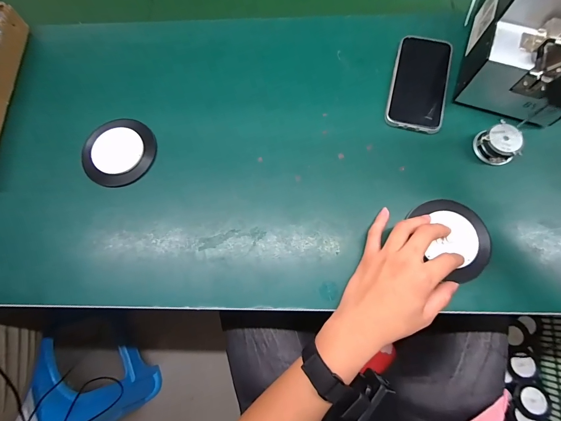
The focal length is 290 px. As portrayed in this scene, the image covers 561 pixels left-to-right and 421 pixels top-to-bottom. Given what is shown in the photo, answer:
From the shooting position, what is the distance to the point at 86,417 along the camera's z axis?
698 millimetres

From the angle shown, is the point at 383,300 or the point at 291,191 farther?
the point at 291,191

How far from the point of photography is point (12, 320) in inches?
21.41

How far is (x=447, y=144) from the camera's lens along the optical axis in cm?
38.9

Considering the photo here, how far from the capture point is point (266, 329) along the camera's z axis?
0.477 metres

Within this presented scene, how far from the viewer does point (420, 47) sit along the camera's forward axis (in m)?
0.422

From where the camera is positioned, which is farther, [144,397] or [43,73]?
[144,397]

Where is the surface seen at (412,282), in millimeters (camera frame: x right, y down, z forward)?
(132, 73, 292)

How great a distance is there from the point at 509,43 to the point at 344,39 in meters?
0.213

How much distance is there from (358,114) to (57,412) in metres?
0.847

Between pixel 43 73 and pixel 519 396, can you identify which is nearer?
pixel 43 73

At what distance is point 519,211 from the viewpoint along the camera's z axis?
1.212 feet

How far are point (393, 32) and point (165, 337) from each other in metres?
1.076

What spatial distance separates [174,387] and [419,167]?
3.570ft

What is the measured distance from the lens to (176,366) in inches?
40.59

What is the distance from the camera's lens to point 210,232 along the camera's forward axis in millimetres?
373

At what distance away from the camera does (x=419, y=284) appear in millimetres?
291

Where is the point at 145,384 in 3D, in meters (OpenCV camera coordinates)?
(-0.436, 0.563, 0.943)

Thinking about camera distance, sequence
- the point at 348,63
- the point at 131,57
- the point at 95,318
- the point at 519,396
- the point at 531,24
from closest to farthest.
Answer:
1. the point at 531,24
2. the point at 348,63
3. the point at 131,57
4. the point at 95,318
5. the point at 519,396

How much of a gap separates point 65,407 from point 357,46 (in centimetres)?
92.8

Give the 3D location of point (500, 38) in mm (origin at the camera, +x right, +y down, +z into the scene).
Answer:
(254, -199, 336)

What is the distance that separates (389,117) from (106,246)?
0.406 metres

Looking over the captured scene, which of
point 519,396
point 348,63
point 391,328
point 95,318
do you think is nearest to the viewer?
point 391,328
